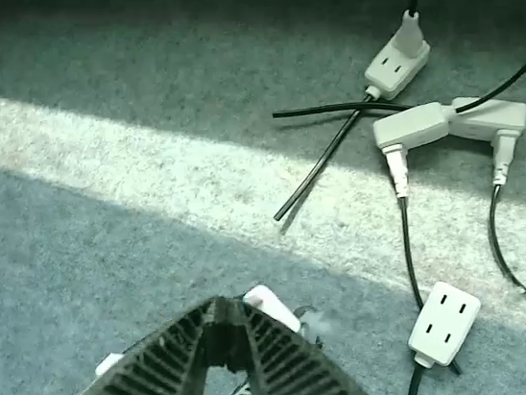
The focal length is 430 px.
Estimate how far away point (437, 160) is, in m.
0.32
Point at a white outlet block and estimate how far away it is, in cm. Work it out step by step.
Pixel: (442, 324)
Edge pixels: (427, 357), (460, 290)
Size in pixels = sqrt((460 - 427)**2 + (357 - 290)**2) = 75 px
Real size ~ 4.9 cm
Depth = focal length * real size / size in pixels = 430 * 4.9 / 75 = 28.1 cm
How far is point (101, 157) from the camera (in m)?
0.38
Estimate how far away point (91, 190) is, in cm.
37.0
